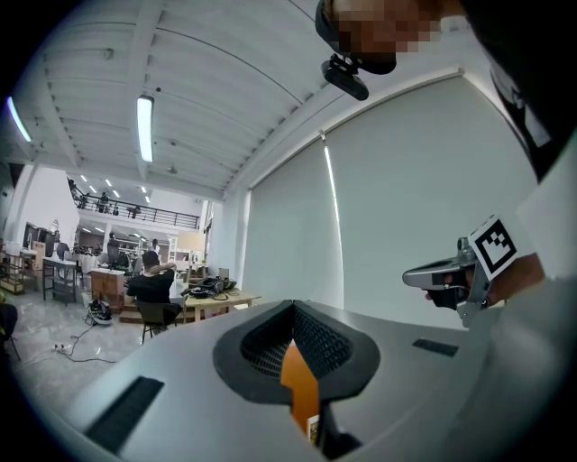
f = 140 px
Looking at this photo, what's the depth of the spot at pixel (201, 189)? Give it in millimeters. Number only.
2706
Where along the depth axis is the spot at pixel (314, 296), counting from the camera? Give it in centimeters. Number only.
124.5
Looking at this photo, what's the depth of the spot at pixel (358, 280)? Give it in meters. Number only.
0.954
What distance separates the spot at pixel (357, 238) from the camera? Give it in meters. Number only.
1.005
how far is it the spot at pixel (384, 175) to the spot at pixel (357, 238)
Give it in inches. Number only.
21.2
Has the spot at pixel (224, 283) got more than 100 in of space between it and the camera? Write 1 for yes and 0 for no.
0
